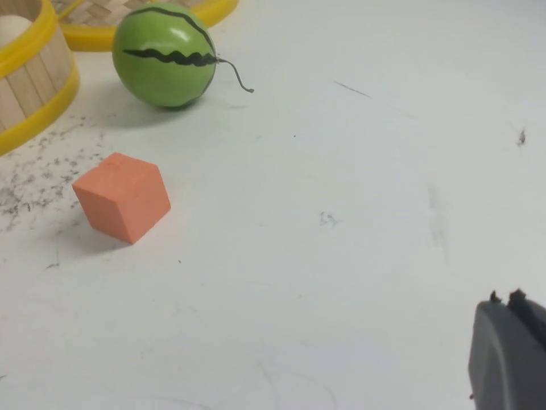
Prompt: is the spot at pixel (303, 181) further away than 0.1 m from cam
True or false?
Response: True.

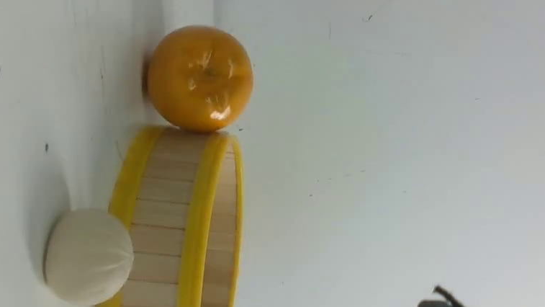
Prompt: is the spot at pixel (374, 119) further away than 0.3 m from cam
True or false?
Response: True.

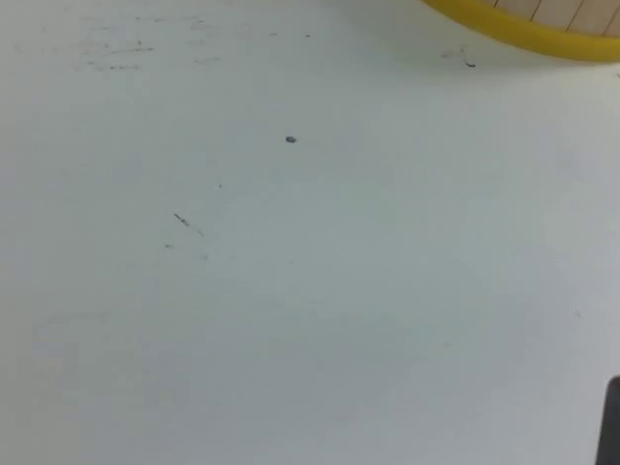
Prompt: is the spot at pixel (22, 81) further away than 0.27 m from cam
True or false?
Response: True.

